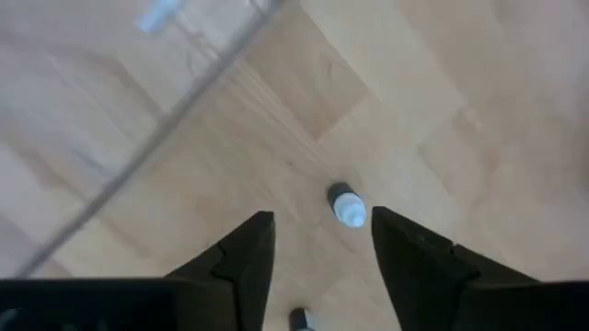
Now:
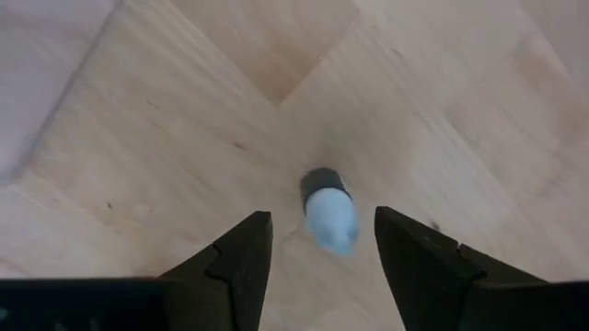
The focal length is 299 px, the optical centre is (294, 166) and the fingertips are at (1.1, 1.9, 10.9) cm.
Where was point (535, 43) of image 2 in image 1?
[466, 114]
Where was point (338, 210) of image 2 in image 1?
[353, 205]
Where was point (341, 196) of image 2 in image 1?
[355, 198]
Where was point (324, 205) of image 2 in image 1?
[344, 202]
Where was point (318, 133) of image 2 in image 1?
[341, 160]
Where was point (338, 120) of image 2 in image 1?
[353, 152]
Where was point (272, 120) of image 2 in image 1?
[313, 151]
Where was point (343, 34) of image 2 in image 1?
[358, 101]
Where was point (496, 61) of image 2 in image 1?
[444, 122]
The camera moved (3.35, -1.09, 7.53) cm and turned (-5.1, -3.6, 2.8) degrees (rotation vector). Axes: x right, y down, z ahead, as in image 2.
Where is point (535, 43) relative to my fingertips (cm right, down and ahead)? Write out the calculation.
Same point in image 1: (466, 114)
Lens distortion: small
Corrected for the turn = (466, 114) rotated by (5.1, 3.6, -2.8) degrees = (492, 74)
Shift in x = 492 - 535 = -43 px
Pixels from centre = 492 - 294 = 198 px
Depth = (focal length · move right - pixels from centre · move ahead) / shift = (299 · 3.35 - 198 · 7.53) / (-43) = (1001.65 - 1490.94) / (-43) = -489.29 / (-43) = 11.4 cm
Right of the camera ≈ 9.3 cm
Down from the camera ≈ -4.8 cm
From the fingertips = (right, down, depth) - fingertips = (9.3, -4.8, 11.4) - (1.1, 1.9, 10.9) = (8.2, -6.7, 0.5) cm
Is that point where the fingertips would close? no
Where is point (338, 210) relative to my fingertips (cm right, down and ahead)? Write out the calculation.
Same point in image 1: (353, 205)
Lens distortion: small
Corrected for the turn = (353, 205) rotated by (5.1, 3.6, -2.8) degrees = (373, 175)
Shift in x = 373 - 338 = 35 px
Pixels from centre = 373 - 294 = 79 px
Depth = (focal length · move right - pixels from centre · move ahead) / shift = (299 · 3.35 - 79 · 7.53) / 35 = (1001.65 - 594.87) / 35 = 406.78 / 35 = 11.6 cm
Right of the camera = (x - centre x) · depth / focal length = (338 - 294) · 11.6 / 299 = 1.7 cm
Down from the camera = (y - centre y) · depth / focal length = (210 - 166) · 11.6 / 299 = 1.7 cm
From the fingertips = (right, down, depth) - fingertips = (1.7, 1.7, 11.6) - (1.1, 1.9, 10.9) = (0.6, -0.2, 0.7) cm
Is that point where the fingertips would close? maybe
